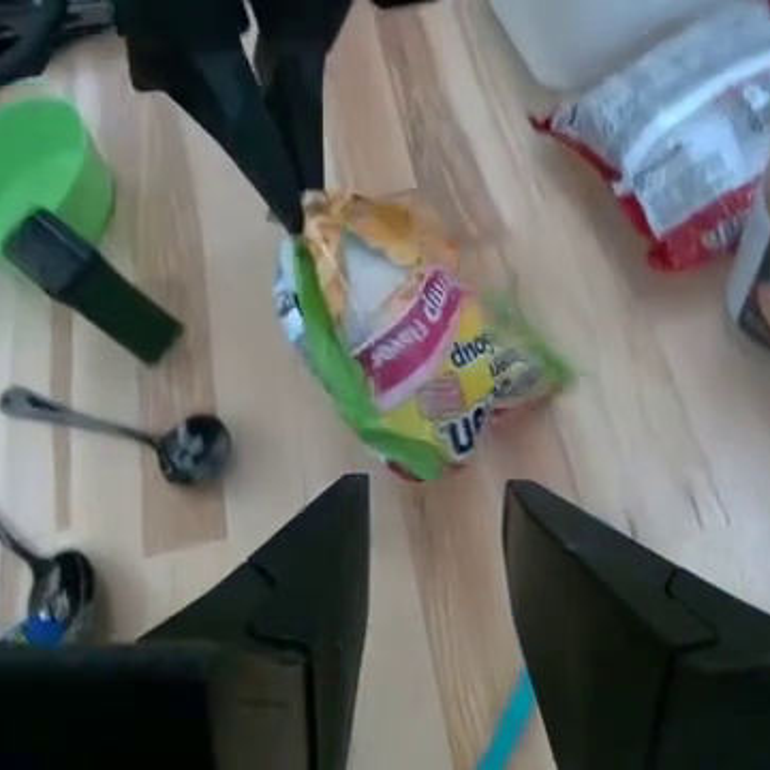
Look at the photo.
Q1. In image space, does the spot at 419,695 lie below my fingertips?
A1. Yes.

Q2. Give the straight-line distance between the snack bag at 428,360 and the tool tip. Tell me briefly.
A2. Straight-line range from the fingertips to the snack bag at 428,360: 117 millimetres.

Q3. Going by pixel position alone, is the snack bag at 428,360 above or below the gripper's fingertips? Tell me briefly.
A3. The snack bag at 428,360 appears above the gripper's fingertips in the camera image.

